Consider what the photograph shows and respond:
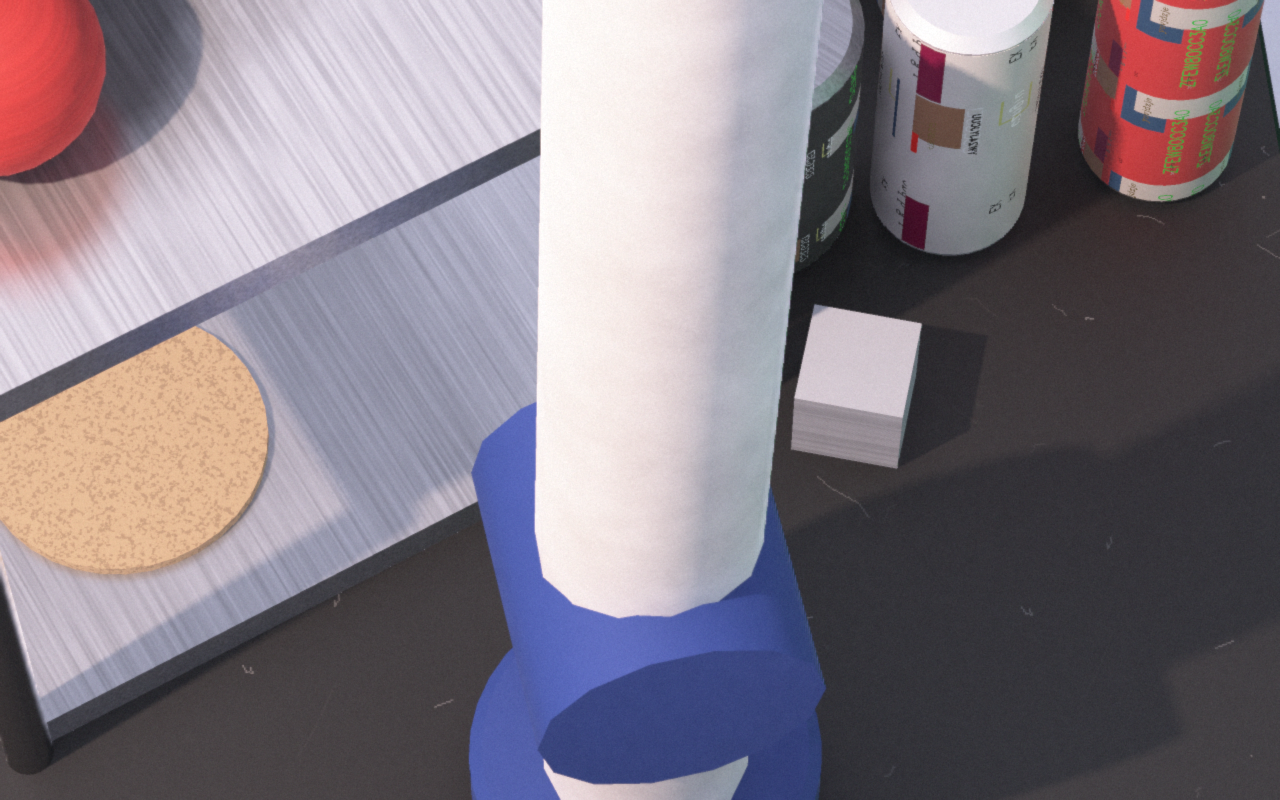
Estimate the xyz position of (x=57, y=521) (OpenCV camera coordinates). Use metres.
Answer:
(-0.189, 0.039, 1.499)

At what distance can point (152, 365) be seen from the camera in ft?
5.01

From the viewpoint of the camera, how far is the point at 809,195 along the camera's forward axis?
1.52 metres

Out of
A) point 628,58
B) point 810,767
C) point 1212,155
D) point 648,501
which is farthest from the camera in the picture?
point 1212,155

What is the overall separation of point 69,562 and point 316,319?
0.393 ft

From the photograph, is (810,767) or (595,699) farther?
(810,767)

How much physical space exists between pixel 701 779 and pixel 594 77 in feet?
1.28

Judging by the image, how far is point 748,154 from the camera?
3.549ft

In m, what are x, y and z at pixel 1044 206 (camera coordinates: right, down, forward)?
(0.138, -0.066, 1.578)

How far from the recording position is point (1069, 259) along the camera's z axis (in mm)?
1568

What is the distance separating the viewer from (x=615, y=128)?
3.516 ft

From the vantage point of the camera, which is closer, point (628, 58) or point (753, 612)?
point (628, 58)

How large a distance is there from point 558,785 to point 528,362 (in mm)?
168

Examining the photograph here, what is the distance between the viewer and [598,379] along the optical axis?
46.42 inches

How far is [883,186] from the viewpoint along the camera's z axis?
5.086 ft

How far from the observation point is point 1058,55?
160.6 cm

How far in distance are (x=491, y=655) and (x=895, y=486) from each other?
146 millimetres
